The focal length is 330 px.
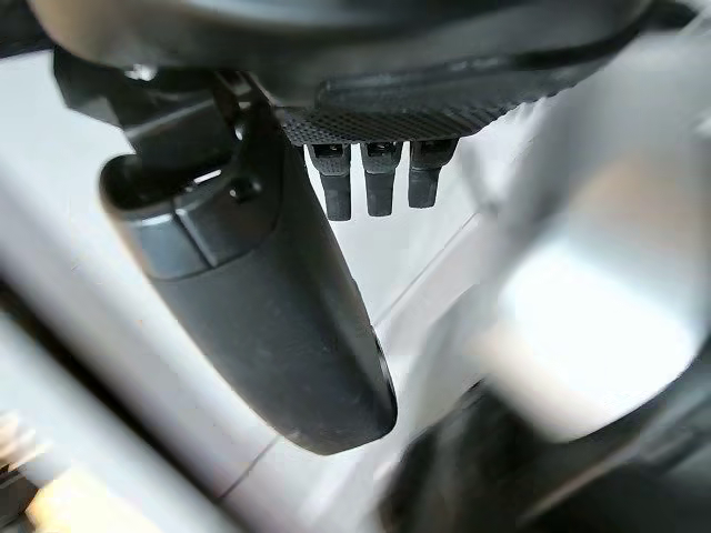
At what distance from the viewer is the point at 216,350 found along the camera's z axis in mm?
67

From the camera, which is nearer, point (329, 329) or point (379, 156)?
point (329, 329)

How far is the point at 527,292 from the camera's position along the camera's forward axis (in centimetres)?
14.2

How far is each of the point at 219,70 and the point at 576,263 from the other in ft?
0.46

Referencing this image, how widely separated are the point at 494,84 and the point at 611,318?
0.11m

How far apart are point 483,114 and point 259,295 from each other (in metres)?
0.06

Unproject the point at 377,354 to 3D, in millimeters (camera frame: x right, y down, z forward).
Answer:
(6, 22, 94)

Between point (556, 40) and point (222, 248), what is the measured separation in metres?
0.06

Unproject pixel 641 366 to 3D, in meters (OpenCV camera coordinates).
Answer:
(0.109, 0.034, 0.127)

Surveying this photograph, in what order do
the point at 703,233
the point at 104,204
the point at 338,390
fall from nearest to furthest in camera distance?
the point at 104,204
the point at 338,390
the point at 703,233

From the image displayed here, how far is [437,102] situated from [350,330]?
50 millimetres

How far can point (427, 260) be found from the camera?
1.919ft

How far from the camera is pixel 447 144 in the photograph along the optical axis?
0.12 m

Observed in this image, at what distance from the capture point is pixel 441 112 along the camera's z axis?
0.223ft

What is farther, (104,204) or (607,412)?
(607,412)

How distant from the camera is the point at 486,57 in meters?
0.05

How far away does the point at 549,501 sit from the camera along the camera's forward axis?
173 mm

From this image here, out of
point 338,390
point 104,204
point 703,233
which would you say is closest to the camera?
point 104,204

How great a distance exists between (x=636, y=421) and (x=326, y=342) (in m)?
0.17

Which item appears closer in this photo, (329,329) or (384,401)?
(329,329)

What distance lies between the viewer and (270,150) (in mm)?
54

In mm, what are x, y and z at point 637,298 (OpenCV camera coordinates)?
(105, 8, 124)

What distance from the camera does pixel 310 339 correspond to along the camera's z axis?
0.227 ft
